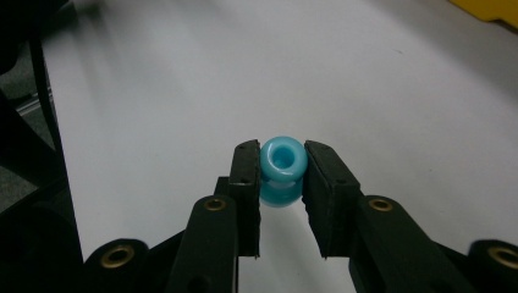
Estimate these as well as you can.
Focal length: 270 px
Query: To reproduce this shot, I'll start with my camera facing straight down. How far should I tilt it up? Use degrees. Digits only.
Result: 28
